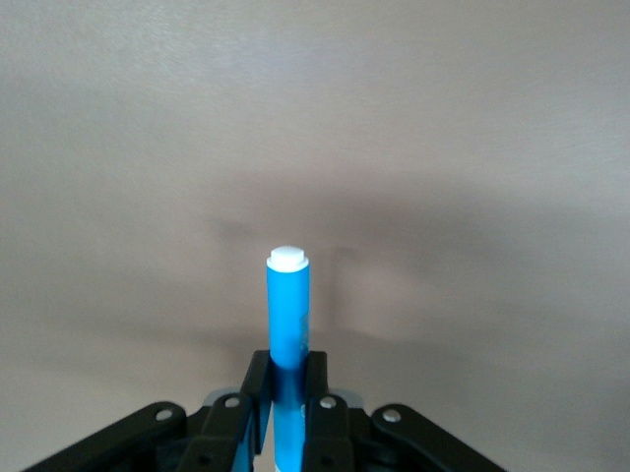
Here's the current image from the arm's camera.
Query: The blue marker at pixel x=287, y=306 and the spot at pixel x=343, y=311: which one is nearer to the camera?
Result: The blue marker at pixel x=287, y=306.
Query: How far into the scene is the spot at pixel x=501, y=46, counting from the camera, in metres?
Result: Roughly 0.156 m.
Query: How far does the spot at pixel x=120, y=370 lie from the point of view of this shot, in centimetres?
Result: Roughly 20.5 cm.
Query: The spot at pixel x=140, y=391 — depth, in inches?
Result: Roughly 8.2 in.
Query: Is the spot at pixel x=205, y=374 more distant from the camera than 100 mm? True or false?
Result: True.
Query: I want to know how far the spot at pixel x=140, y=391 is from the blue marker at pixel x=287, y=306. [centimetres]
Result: Roughly 12.8 cm.
